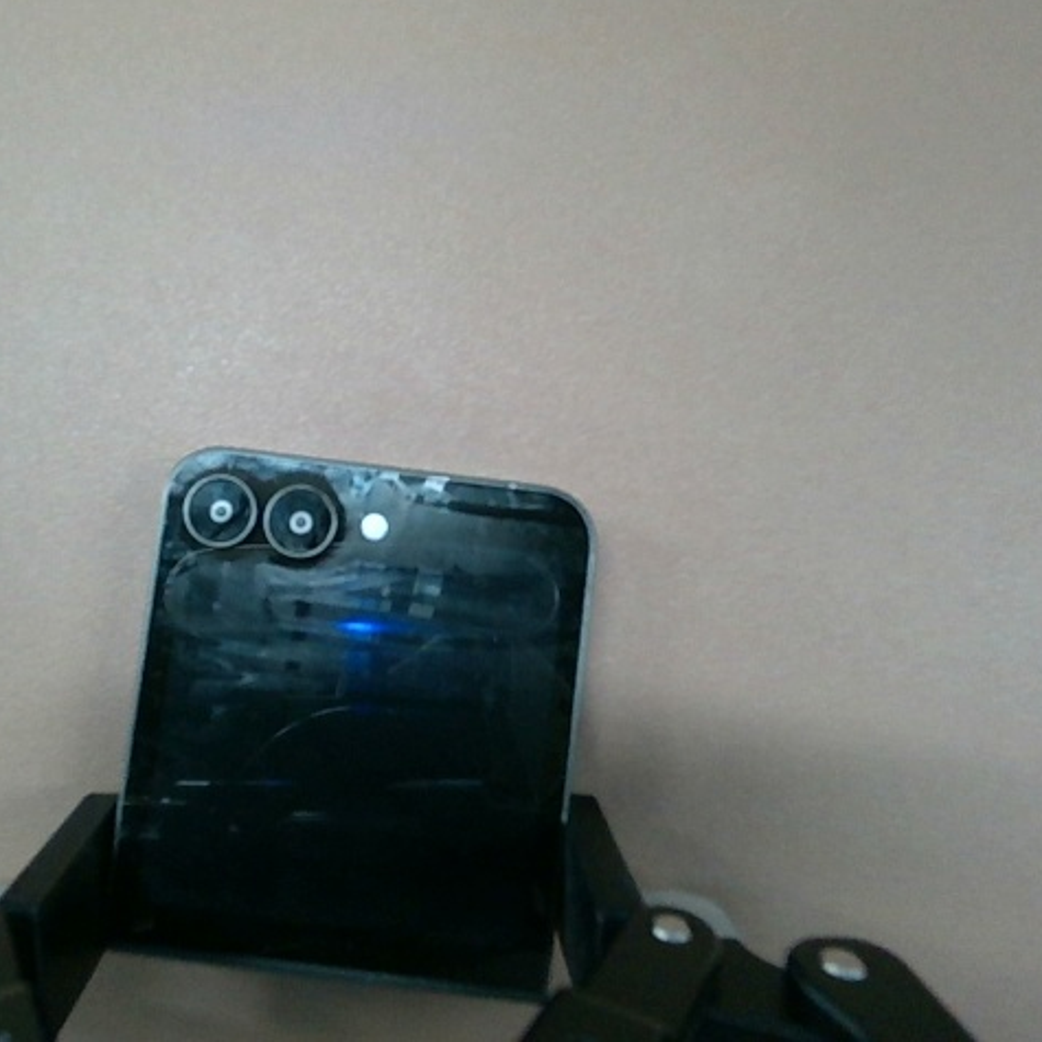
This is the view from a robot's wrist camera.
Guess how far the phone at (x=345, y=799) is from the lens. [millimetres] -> Approximately 137 mm
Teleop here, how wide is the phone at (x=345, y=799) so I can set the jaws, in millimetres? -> Approximately 71 mm
